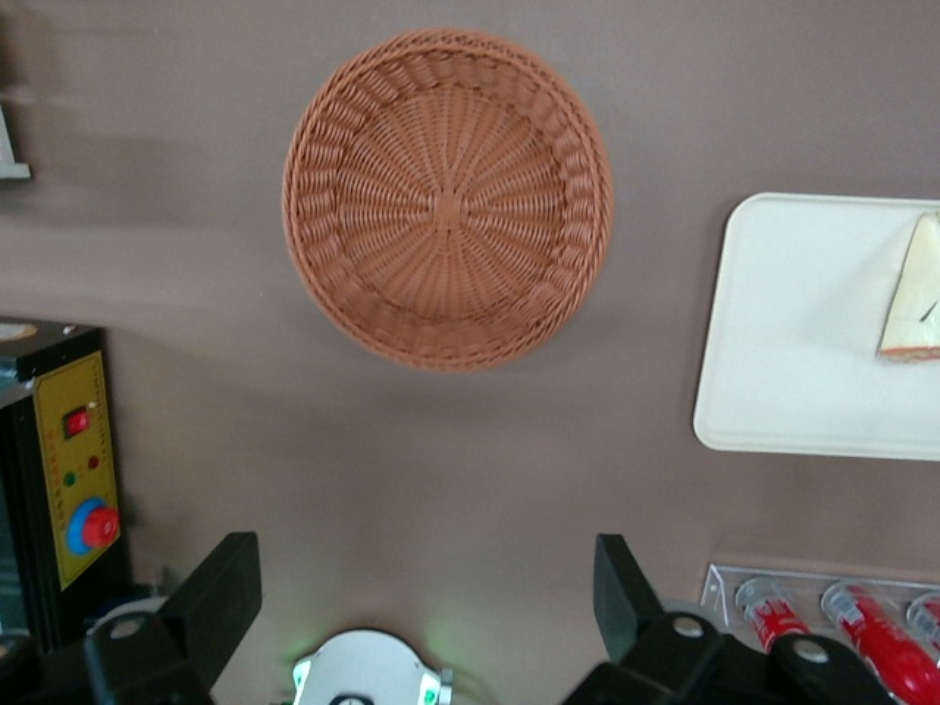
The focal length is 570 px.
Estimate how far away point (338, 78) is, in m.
0.476
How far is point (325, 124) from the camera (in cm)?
49.6
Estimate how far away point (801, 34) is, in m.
0.501
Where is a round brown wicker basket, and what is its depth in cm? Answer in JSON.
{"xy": [448, 191], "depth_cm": 54.7}
